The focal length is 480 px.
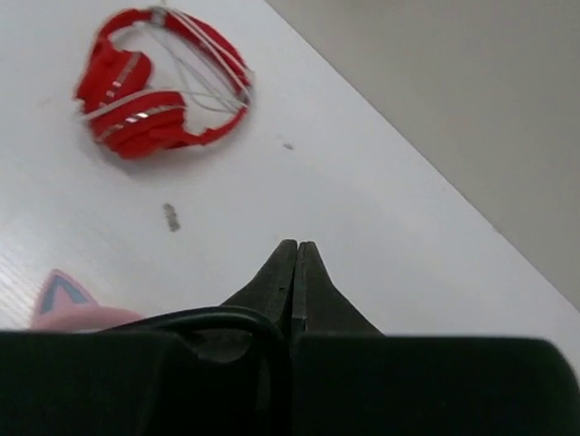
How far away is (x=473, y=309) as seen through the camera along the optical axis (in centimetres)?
59.9

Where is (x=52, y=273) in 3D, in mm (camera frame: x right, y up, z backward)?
(-215, -50, -447)

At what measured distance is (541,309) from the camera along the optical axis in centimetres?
63.9

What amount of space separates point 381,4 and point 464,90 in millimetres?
138

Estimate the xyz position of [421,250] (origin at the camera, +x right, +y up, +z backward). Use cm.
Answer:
(16.7, -4.1, -59.9)

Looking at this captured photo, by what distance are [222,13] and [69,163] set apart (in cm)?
27.7

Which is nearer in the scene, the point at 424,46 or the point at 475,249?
the point at 424,46

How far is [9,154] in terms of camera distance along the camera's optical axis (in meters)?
0.467

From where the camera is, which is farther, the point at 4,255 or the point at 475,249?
the point at 475,249

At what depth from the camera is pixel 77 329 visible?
429mm

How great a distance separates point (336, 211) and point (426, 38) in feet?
0.739

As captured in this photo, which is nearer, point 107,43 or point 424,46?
point 107,43

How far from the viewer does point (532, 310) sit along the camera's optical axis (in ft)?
2.075

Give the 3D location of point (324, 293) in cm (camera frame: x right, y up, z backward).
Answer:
(0.7, -1.6, -10.0)

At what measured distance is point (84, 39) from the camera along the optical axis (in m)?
0.531

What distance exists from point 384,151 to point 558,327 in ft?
1.121

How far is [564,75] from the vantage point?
447mm

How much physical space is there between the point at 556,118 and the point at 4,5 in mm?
604

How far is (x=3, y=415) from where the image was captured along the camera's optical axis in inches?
1.26

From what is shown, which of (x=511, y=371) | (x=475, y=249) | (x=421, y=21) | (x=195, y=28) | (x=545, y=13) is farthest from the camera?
(x=475, y=249)

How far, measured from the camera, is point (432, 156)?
64.0cm

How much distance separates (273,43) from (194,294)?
1.128 ft

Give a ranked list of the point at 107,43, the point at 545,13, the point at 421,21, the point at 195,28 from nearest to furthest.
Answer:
the point at 545,13 < the point at 107,43 < the point at 421,21 < the point at 195,28
